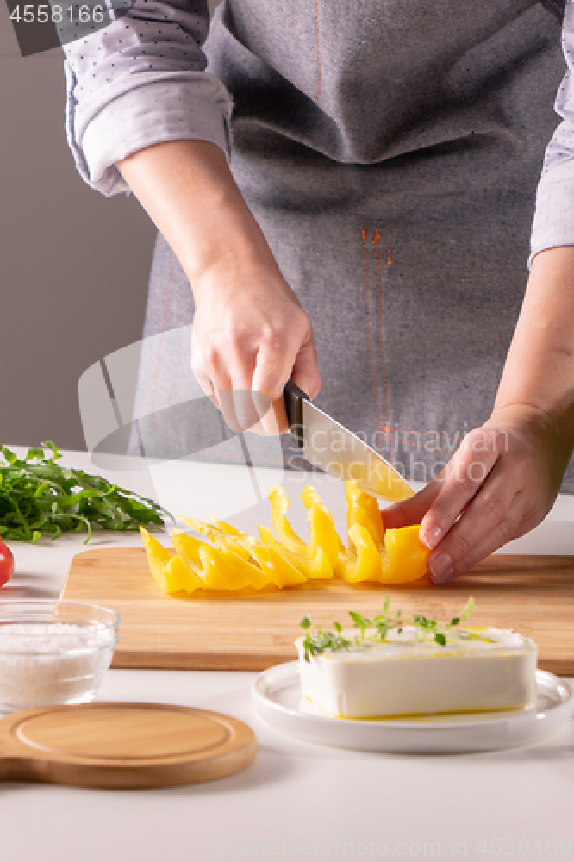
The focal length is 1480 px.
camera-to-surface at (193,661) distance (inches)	27.8
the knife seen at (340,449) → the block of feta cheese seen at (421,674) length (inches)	11.4
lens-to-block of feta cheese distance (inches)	24.2
